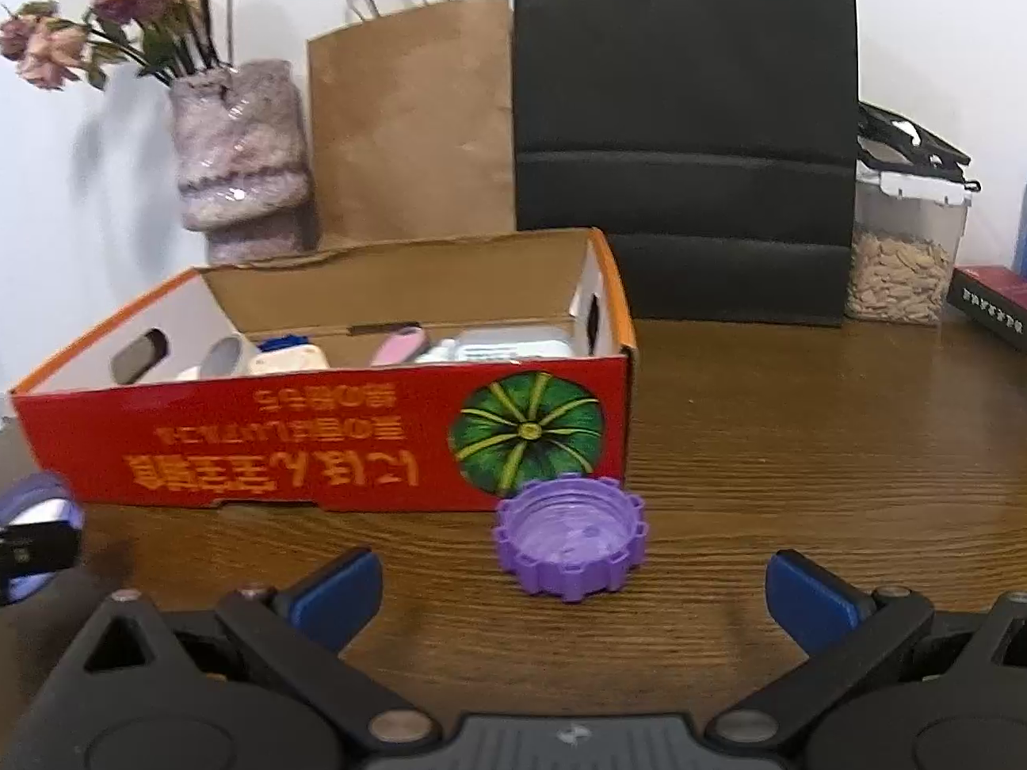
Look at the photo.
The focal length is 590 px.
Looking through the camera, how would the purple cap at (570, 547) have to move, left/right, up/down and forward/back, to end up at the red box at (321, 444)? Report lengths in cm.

left by 10.2, up by 3.3 and forward by 2.7

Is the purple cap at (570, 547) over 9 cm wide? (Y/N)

N

